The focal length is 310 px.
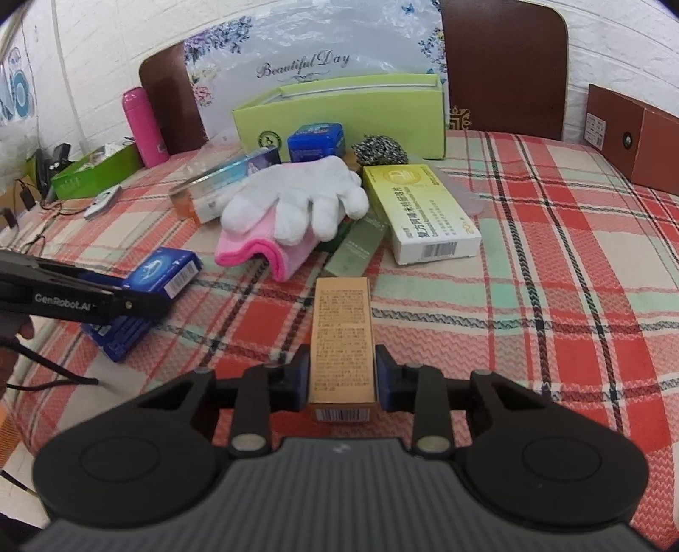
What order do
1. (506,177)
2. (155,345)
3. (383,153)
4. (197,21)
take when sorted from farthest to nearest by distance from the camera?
(197,21)
(506,177)
(383,153)
(155,345)

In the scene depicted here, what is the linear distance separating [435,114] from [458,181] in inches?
3.26

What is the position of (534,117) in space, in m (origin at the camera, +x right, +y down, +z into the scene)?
(0.319, -0.258, 0.400)

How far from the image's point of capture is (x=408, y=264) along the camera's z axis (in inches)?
9.06

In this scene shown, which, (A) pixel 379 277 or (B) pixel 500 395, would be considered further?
(A) pixel 379 277

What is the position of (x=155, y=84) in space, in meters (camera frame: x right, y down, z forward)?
(-0.417, -0.428, 0.524)

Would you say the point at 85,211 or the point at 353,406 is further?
the point at 85,211

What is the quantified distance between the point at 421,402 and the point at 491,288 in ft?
0.505

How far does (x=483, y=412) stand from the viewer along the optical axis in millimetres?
71

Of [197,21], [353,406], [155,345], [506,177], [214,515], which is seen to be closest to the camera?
[214,515]

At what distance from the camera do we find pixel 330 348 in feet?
0.431

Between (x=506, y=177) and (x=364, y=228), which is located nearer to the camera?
(x=364, y=228)

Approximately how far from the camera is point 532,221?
250mm

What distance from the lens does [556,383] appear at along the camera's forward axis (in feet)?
0.452

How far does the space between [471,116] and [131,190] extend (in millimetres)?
612

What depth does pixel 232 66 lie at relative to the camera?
46.8 cm

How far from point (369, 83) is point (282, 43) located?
0.558ft

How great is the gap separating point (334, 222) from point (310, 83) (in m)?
0.393

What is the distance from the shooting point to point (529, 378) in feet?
0.474

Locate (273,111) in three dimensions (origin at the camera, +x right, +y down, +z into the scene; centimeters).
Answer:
(-8.6, -21.0, 36.1)

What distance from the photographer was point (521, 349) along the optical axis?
160 millimetres

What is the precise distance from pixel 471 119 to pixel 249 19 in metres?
0.425

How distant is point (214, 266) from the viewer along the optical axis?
10.21 inches
